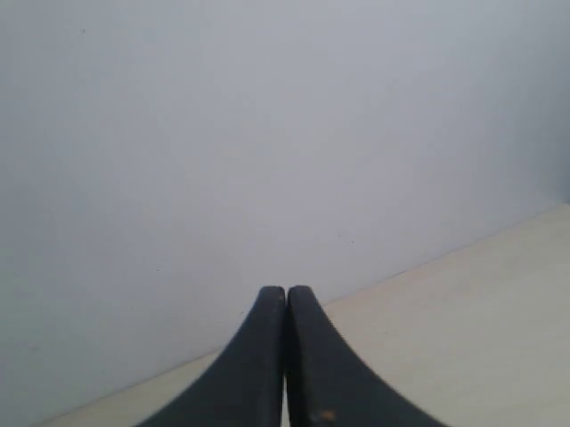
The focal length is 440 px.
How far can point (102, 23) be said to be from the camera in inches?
20.46

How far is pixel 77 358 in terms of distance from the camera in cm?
67.3

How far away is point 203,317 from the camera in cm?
67.1

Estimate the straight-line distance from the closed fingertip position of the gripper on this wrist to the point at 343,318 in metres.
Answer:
0.538

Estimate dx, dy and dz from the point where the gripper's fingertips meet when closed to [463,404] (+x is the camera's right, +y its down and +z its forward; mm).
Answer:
(164, 159, 289)

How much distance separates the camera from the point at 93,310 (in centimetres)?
65.5

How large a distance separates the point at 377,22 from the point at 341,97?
101 millimetres

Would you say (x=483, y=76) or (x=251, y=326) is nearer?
(x=251, y=326)

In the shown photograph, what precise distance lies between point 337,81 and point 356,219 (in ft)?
0.660

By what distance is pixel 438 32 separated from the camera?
1.881 ft

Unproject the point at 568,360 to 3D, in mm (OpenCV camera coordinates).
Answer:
(260, 151, 404)

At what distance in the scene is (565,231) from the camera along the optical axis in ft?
1.977

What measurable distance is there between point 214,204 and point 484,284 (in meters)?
0.375

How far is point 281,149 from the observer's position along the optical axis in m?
0.609

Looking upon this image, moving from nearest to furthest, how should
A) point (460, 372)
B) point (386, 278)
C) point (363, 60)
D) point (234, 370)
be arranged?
point (234, 370) < point (460, 372) < point (363, 60) < point (386, 278)

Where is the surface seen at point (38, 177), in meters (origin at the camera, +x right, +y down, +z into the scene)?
(-0.330, -0.025, 0.596)

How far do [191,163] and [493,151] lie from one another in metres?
0.429

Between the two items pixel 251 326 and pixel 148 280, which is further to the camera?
pixel 148 280

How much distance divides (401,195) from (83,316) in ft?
1.646

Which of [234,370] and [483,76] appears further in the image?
[483,76]

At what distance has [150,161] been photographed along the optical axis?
1.971 ft

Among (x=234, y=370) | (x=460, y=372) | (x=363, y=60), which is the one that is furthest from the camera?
(x=363, y=60)

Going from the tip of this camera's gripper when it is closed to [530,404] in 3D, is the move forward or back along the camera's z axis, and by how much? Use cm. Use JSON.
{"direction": "forward", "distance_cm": 25.9}

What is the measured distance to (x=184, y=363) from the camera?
0.687 meters

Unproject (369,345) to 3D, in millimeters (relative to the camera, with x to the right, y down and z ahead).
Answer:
(106, 186, 548)

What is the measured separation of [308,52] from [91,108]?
0.285 m

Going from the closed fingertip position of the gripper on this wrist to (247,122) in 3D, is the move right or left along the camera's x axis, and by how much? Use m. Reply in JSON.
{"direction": "left", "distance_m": 0.051}
